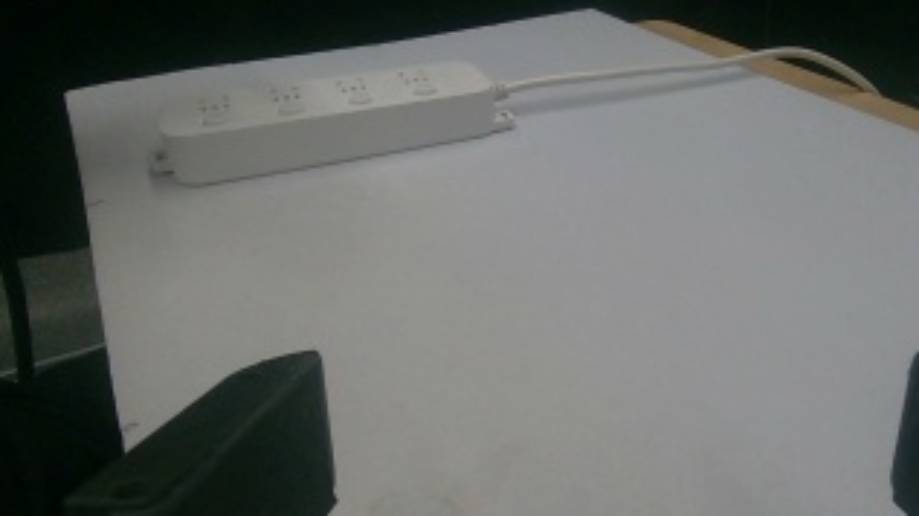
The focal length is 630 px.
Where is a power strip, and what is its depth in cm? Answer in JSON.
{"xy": [239, 134], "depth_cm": 36.0}
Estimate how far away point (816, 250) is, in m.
0.328
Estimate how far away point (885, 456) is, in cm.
22.3
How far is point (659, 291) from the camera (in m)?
0.297
